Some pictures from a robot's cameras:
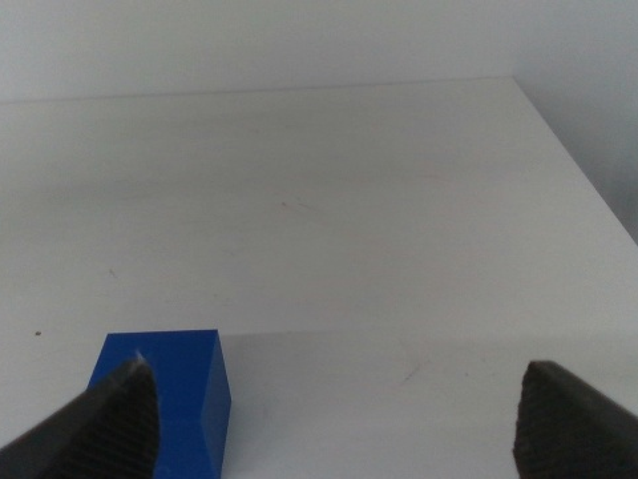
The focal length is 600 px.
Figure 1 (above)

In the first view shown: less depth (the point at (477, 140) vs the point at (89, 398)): The point at (89, 398).
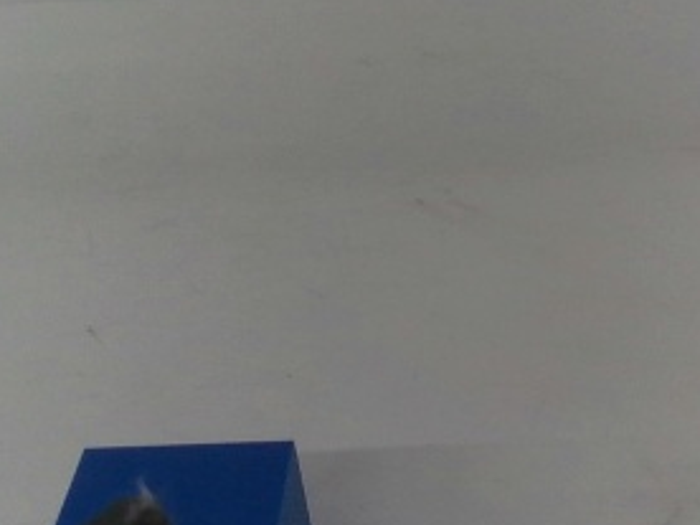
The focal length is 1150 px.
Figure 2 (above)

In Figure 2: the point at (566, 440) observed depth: 34.6 cm.
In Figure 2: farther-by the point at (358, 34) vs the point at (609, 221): 14.9 cm.
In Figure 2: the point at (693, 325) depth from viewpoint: 38.1 cm.
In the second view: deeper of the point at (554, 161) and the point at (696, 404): The point at (554, 161).
